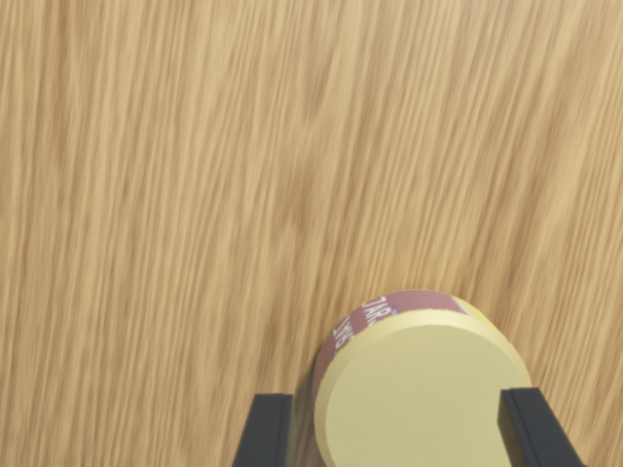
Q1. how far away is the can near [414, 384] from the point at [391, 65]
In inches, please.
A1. Around 4.8 in.

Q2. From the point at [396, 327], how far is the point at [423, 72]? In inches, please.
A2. The distance is about 3.9 in.

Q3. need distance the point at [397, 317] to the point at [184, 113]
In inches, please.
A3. About 4.4 in apart.

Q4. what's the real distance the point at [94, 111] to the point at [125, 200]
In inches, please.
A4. Roughly 1.4 in in a straight line.

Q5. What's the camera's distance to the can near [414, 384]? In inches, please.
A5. Depth: 8.4 in.

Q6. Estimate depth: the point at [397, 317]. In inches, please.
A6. Roughly 8.4 in.

